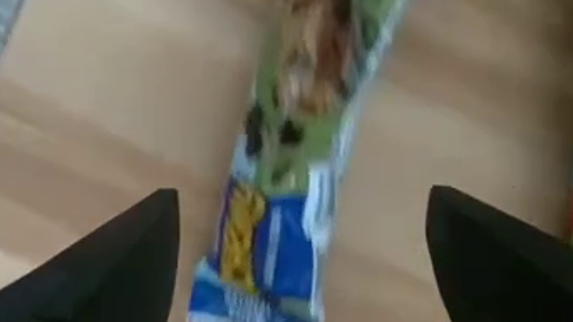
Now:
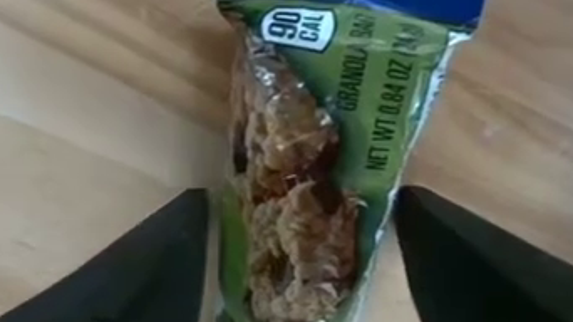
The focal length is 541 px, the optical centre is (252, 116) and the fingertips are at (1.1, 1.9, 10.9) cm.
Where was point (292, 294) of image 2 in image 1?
[308, 83]
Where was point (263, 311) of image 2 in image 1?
[285, 93]
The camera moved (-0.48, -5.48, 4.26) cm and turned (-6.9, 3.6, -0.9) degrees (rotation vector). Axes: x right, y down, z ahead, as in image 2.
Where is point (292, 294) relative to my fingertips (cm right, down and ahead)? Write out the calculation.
In image 1: (308, 83)
Lens distortion: small
Corrected for the turn = (308, 83) rotated by (6.9, -3.6, 0.9) degrees = (275, 18)
Shift in y = 18 − 294 = -276 px
Pixels from centre = 18 − 116 = -98 px
Depth = (focal length × move down − pixels from centre × move ahead) ÷ shift = (541 × (-5.48) − (-98) × 4.26) ÷ (-276) = (-2964.68 − (-417.48)) ÷ (-276) = -2547.2 ÷ (-276) = 9.2 cm
Right of the camera = (x − centre x) × depth ÷ focal length = (292 − 252) × 9.2 ÷ 541 = 0.7 cm
Down from the camera = (y − centre y) × depth ÷ focal length = (294 − 116) × 9.2 ÷ 541 = 3.0 cm
From the fingertips = (right, down, depth) − fingertips = (0.7, 3.0, 9.2) − (1.1, 1.9, 10.9) = (-0.4, 1.1, -1.7) cm
Between the fingers? yes
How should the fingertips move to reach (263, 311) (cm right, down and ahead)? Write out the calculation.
In image 1: (285, 93)
Lens distortion: small
Corrected for the turn = (285, 93) rotated by (6.9, -3.6, 0.9) degrees = (252, 27)
Shift in y = 27 − 311 = -284 px
Pixels from centre = 27 − 116 = -89 px
Depth = (focal length × move down − pixels from centre × move ahead) ÷ shift = (541 × (-5.48) − (-89) × 4.26) ÷ (-284) = (-2964.68 − (-379.14)) ÷ (-284) = -2585.54 ÷ (-284) = 9.1 cm
Right of the camera = (x − centre x) × depth ÷ focal length = (263 − 252) × 9.1 ÷ 541 = 0.2 cm
Down from the camera = (y − centre y) × depth ÷ focal length = (311 − 116) × 9.1 ÷ 541 = 3.3 cm
From the fingertips = (right, down, depth) − fingertips = (0.2, 3.3, 9.1) − (1.1, 1.9, 10.9) = (-0.9, 1.4, -1.8) cm
Between the fingers? yes
